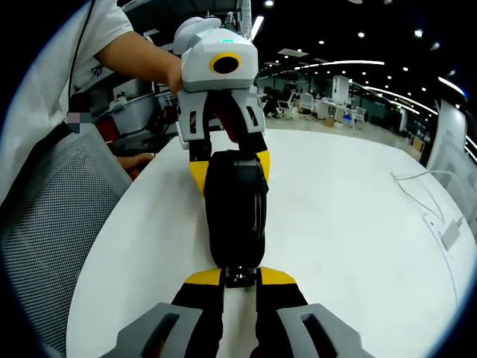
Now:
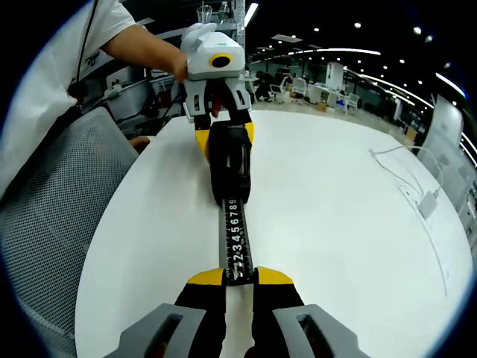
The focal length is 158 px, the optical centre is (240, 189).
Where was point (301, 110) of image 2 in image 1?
[309, 125]
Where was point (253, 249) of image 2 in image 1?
hidden
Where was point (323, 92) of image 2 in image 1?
[330, 106]
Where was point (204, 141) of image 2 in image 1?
[202, 179]
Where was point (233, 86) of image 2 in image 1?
[242, 101]
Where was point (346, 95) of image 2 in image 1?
[352, 109]
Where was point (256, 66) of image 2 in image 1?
[264, 82]
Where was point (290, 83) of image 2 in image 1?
[297, 99]
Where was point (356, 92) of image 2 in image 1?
[362, 106]
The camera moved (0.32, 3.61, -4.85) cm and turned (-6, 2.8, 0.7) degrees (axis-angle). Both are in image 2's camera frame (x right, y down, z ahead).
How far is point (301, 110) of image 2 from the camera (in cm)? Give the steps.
Match in image 1: (309, 125)
Lens distortion: too large to triangulate
Depth ≈ 296.7 cm
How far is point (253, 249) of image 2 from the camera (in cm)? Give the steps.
Match in image 1: hidden, so can't triangulate
Depth ≈ 14.8 cm
